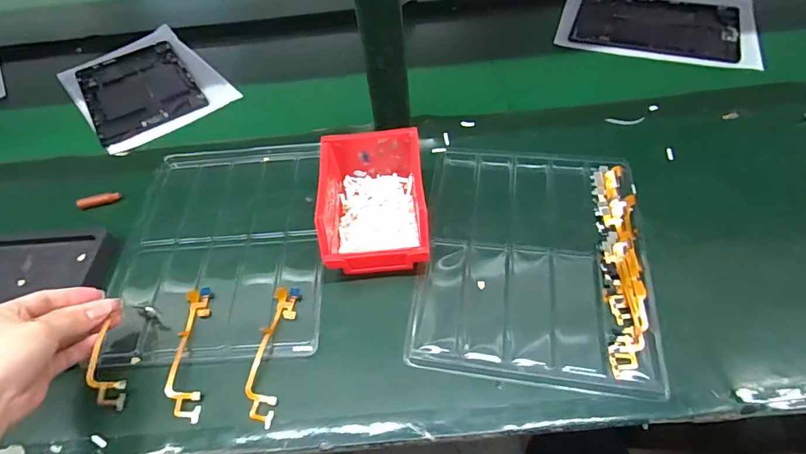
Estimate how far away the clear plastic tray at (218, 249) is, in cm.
49.4
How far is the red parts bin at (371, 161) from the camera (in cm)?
47.2
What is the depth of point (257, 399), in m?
0.401
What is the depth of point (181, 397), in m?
0.409
